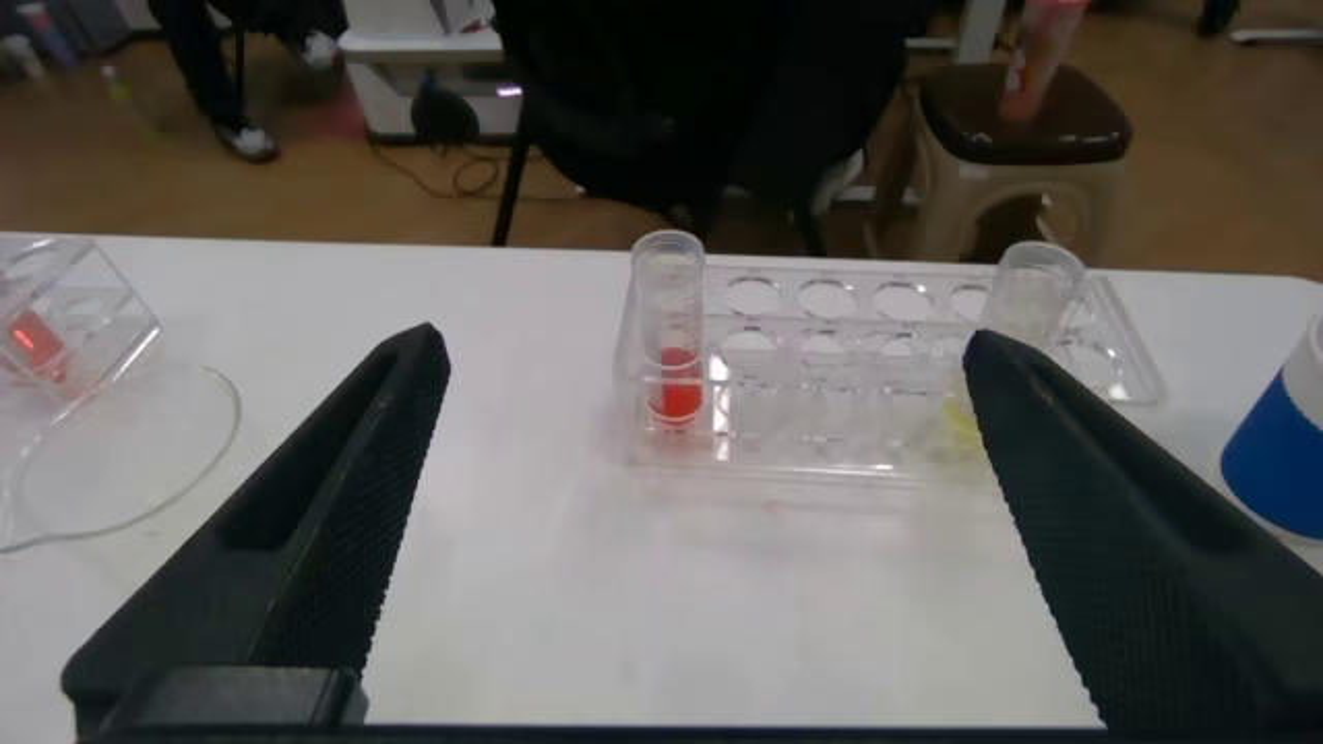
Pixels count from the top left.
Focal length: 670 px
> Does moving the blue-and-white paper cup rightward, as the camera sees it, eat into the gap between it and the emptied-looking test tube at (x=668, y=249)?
no
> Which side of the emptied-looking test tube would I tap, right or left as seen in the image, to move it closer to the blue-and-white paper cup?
left
